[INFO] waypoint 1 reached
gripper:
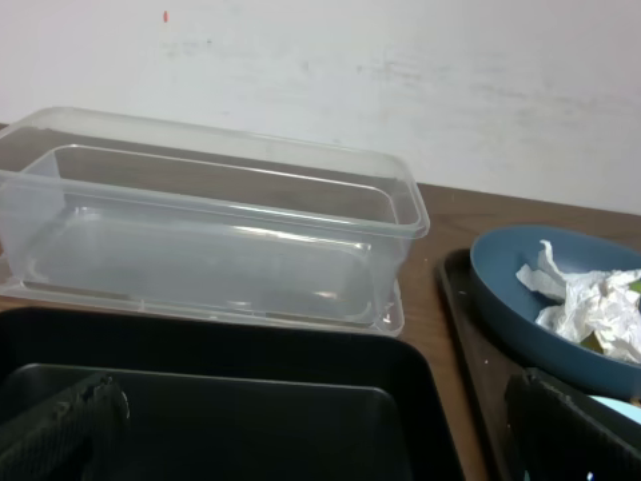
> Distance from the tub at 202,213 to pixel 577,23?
50.2 cm
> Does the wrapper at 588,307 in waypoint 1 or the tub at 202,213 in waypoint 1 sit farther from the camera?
The wrapper
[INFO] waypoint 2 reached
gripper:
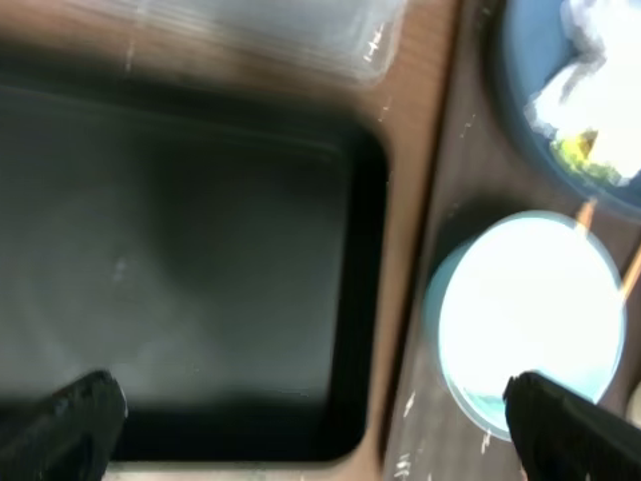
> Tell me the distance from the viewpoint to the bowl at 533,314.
29.3 cm
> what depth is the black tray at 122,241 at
22.9 cm
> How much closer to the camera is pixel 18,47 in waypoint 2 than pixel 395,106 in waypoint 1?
34.5 cm
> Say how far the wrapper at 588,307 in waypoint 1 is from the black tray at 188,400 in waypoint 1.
30.2 cm
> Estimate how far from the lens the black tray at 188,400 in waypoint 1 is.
26.8 cm
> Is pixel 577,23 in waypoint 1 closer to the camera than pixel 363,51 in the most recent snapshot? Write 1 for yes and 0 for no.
0
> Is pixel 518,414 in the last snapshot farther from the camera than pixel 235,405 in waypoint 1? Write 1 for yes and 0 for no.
0
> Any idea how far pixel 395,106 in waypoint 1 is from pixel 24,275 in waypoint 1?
45.0 cm
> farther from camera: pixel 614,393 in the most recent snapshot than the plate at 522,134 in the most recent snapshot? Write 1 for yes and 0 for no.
1
